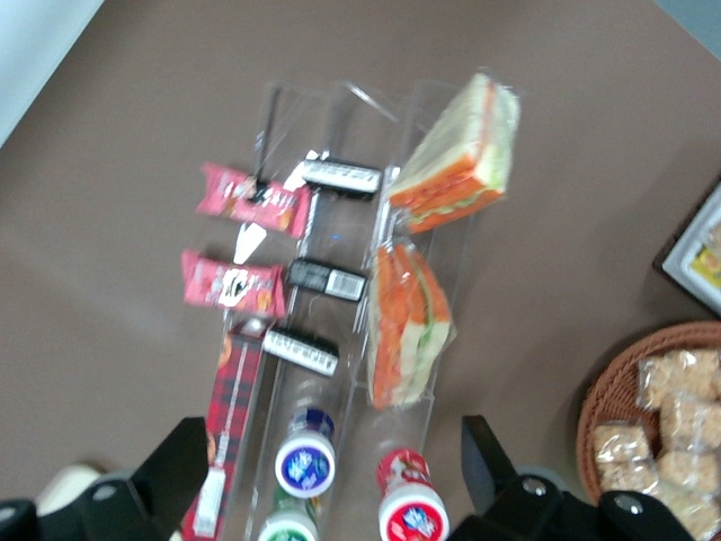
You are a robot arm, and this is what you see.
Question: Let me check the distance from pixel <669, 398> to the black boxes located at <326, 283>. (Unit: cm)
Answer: 45.4cm

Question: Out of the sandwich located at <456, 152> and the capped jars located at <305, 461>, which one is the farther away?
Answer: the capped jars

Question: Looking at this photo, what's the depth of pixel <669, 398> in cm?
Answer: 53.1cm

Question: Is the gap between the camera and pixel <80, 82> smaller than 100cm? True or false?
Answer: true

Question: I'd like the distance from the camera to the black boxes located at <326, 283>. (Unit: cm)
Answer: 41.1cm

